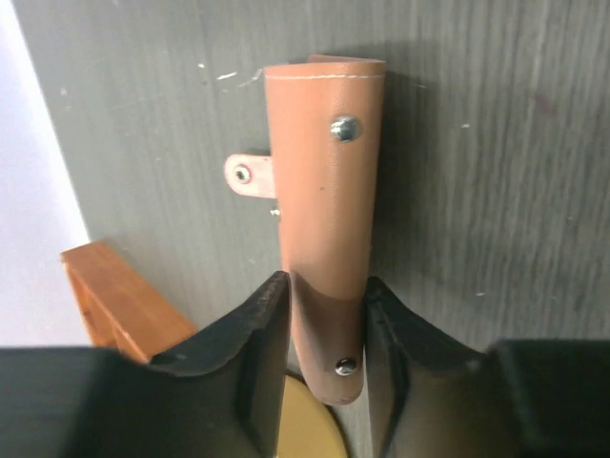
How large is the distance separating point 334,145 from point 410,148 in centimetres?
3.8

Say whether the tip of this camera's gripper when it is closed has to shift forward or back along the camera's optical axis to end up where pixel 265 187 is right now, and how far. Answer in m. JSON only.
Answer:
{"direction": "forward", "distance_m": 0.048}

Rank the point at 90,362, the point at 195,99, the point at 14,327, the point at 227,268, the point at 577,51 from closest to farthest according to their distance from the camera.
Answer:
the point at 90,362
the point at 577,51
the point at 195,99
the point at 227,268
the point at 14,327

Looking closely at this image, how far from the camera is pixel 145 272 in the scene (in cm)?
43.8

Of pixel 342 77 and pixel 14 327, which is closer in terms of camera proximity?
pixel 342 77

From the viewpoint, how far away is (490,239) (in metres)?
0.127

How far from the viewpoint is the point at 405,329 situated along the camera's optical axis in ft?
0.298

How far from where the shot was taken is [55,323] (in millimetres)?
620

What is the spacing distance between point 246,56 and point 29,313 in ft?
1.882

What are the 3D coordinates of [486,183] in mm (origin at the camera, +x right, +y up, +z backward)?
(55, 14, -122)

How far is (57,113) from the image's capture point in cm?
49.4

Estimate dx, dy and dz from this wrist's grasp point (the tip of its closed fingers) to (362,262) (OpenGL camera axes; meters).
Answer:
(0.011, 0.008, 0.017)

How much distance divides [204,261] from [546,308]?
240 mm

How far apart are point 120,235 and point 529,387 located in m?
0.487

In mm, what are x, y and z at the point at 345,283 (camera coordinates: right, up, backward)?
(13, -18, -133)

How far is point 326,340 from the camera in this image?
0.142 metres

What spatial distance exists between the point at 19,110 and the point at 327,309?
55.8 centimetres

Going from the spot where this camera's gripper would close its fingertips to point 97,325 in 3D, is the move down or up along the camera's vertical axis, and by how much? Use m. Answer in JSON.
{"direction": "down", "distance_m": 0.101}

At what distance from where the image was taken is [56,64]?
1.411ft

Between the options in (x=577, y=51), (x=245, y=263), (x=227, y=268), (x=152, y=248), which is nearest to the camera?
(x=577, y=51)

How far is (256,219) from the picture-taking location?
0.760ft

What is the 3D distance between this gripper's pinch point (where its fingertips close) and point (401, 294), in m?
0.037

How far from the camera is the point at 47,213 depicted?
0.576 meters

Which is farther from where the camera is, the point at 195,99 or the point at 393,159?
the point at 195,99

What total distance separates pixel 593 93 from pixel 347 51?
0.080 metres

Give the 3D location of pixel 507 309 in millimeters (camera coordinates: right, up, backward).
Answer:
(66, -26, -130)

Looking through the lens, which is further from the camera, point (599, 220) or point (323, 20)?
point (323, 20)
